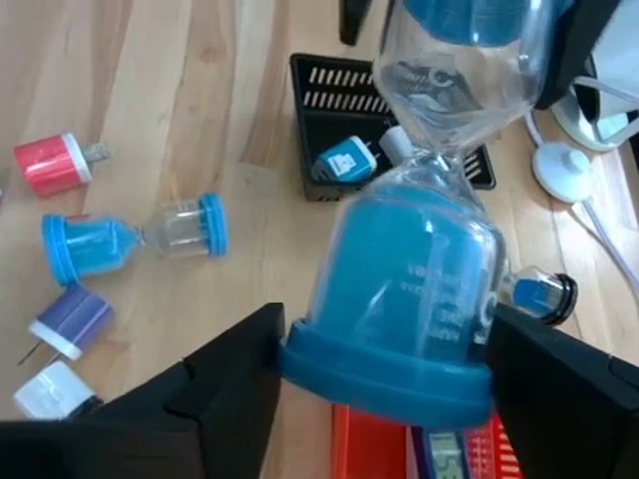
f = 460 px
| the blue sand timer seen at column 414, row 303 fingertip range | 3.3 cm. |
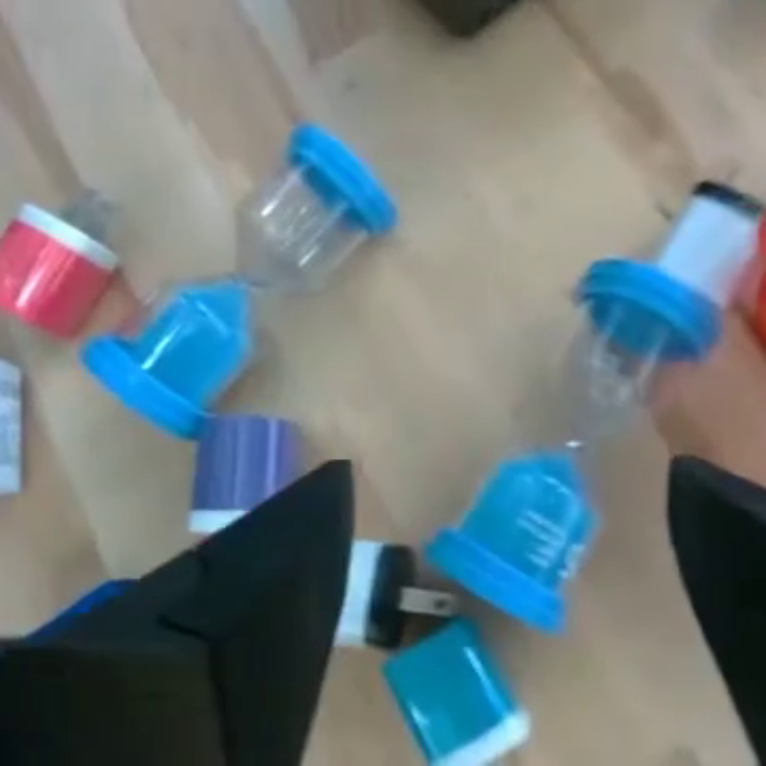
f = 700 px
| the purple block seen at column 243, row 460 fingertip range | 11.8 cm. |
